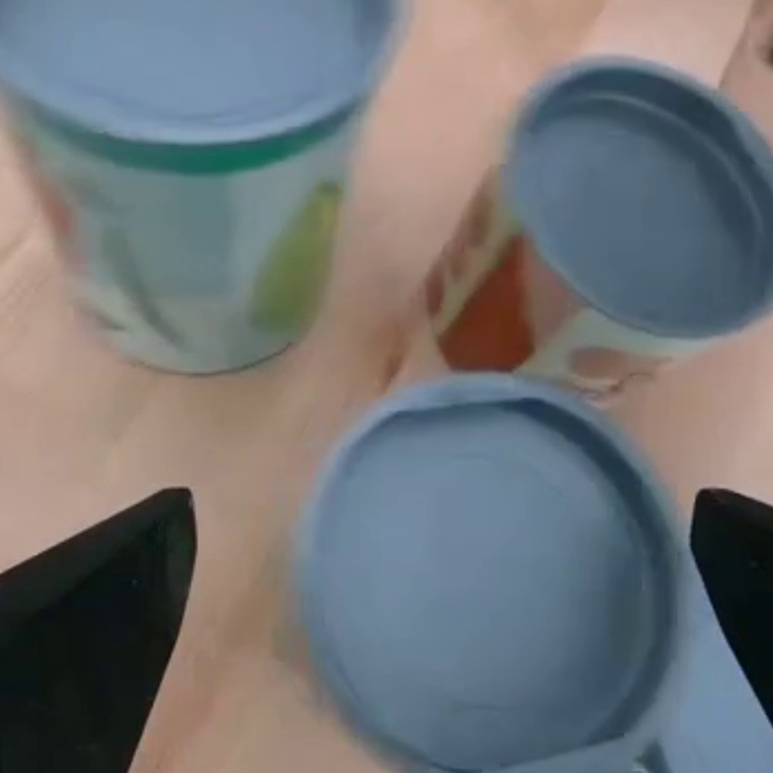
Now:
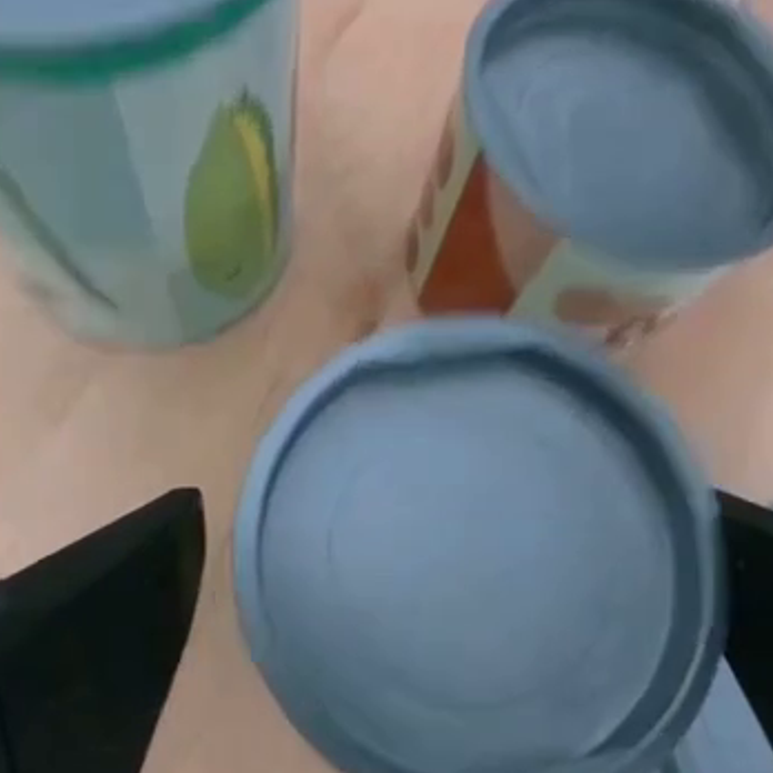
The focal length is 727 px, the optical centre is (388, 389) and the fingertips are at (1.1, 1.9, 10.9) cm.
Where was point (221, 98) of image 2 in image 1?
[309, 186]
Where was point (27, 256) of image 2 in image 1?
[107, 297]
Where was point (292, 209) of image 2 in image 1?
[335, 260]
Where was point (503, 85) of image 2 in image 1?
[540, 164]
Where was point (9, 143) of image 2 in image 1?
[125, 209]
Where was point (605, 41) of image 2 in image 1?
[624, 126]
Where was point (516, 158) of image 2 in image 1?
[549, 233]
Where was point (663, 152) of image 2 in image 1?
[669, 226]
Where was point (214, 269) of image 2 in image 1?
[272, 318]
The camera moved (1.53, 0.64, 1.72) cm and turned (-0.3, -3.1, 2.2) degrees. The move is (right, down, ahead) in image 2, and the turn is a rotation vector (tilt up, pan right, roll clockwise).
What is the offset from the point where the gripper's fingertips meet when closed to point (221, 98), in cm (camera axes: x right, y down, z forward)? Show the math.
Same point in image 1: (309, 186)
Lens distortion: small
Without the rotation = (309, 186) rotated by (0.3, 3.1, -2.2) degrees = (341, 185)
Disparity in x = 341 - 221 = 120 px
Pixels from centre = 341 - 388 = -47 px
Depth = (focal length * move right - pixels from centre * move ahead) / disparity = (727 * 1.53 - (-47) * 1.72) / 120 = (1112.31 - (-80.84)) / 120 = 1193.15 / 120 = 9.9 cm
Right of the camera = (x - centre x) * depth / focal length = (221 - 388) * 9.9 / 727 = -2.3 cm
Down from the camera = (y - centre y) * depth / focal length = (98 - 389) * 9.9 / 727 = -4.0 cm
From the fingertips = (right, down, depth) - fingertips = (-2.3, -4.0, 9.9) - (1.1, 1.9, 10.9) = (-3.4, -5.9, -1.0) cm
Is that point where the fingertips would close? no
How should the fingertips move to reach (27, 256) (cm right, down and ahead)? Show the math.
Same point in image 1: (107, 297)
Lens distortion: small
Without the rotation = (107, 297) rotated by (0.3, 3.1, -2.2) degrees = (148, 305)
Disparity in x = 148 - 27 = 121 px
Pixels from centre = 148 - 388 = -240 px
Depth = (focal length * move right - pixels from centre * move ahead) / disparity = (727 * 1.53 - (-240) * 1.72) / 121 = (1112.31 - (-412.8)) / 121 = 1525.11 / 121 = 12.6 cm
Right of the camera = (x - centre x) * depth / focal length = (27 - 388) * 12.6 / 727 = -6.3 cm
Down from the camera = (y - centre y) * depth / focal length = (256 - 389) * 12.6 / 727 = -2.3 cm
From the fingertips = (right, down, depth) - fingertips = (-6.3, -2.3, 12.6) - (1.1, 1.9, 10.9) = (-7.4, -4.2, 1.7) cm
Is that point where the fingertips would close? no
